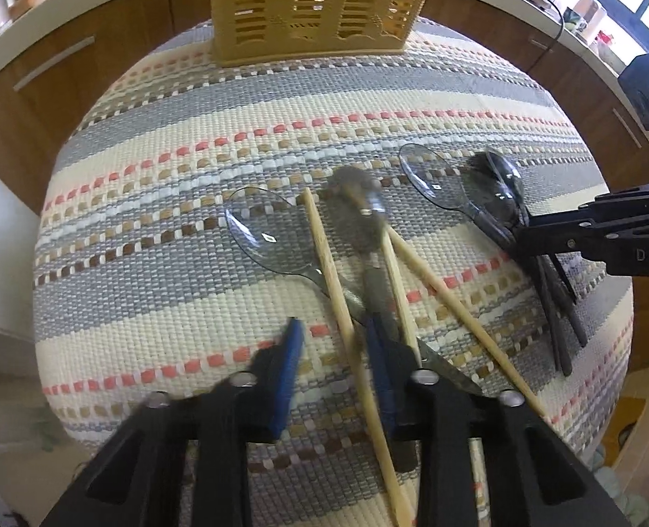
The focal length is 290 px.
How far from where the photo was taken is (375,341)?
10.2 cm

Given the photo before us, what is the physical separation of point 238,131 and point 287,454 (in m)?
0.184

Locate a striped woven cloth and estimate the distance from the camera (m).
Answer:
(195, 132), 0.159 m

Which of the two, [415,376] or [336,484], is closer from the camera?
[415,376]

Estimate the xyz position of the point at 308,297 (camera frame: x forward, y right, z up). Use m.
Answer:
(0.137, -0.008, -0.016)

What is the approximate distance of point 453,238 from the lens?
15.9 cm

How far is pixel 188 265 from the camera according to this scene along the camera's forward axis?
13.4 centimetres

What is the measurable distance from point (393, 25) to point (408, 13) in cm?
1.9

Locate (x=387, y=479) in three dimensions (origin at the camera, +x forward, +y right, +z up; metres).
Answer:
(0.110, 0.030, -0.107)

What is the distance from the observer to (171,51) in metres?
0.188

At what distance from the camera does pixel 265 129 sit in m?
0.166

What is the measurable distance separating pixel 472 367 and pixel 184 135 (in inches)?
8.81

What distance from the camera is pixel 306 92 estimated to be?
0.596ft

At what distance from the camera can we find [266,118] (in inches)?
6.66

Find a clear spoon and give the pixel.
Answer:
(266, 235)

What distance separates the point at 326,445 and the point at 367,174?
149mm

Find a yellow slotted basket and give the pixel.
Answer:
[316,2]

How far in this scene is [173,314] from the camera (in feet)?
0.410

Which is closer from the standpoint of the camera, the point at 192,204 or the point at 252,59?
the point at 192,204

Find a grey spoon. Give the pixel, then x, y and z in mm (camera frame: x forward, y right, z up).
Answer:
(359, 211), at (154, 19, 28)
